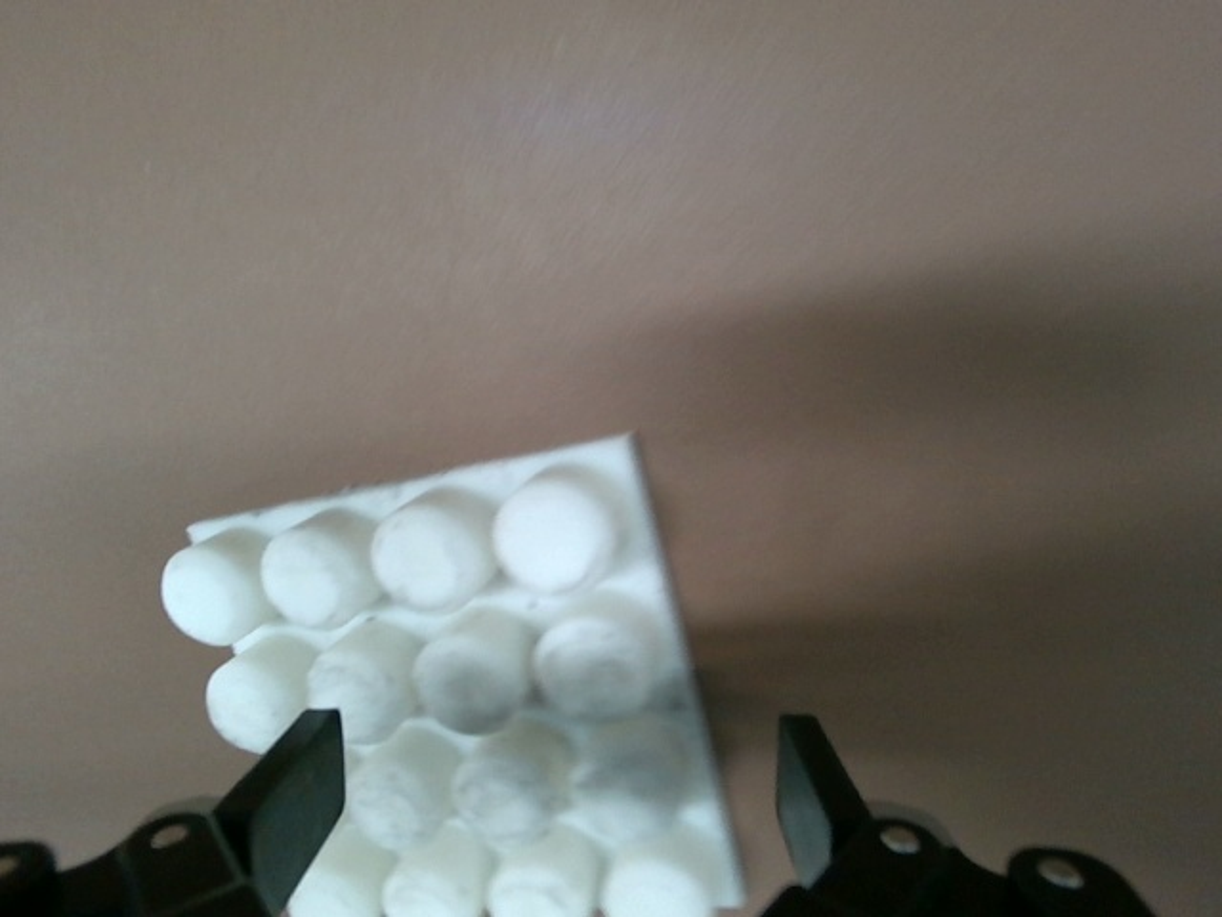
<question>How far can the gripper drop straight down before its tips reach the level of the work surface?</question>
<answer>The tips are 0.026 meters up.</answer>
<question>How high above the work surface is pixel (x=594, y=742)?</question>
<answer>It's 0.016 meters up.</answer>
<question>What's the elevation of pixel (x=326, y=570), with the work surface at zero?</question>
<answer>Its height is 0.020 meters.</answer>
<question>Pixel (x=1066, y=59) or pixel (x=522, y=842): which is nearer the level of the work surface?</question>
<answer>Pixel (x=1066, y=59) is lower.</answer>
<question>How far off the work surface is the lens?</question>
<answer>The camera is at 0.163 meters.</answer>
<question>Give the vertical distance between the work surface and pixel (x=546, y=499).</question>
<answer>Its height is 0.019 meters.</answer>
